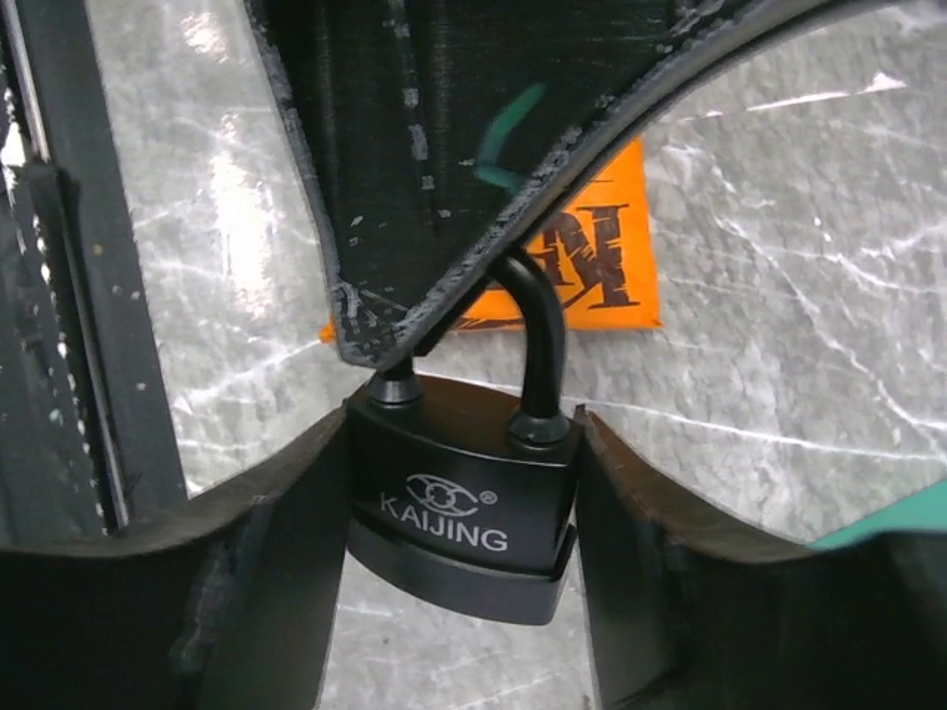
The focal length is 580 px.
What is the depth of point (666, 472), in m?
0.317
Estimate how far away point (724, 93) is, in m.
0.319
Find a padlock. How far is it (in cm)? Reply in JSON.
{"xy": [465, 466], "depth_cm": 11.8}
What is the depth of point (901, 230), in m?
0.332
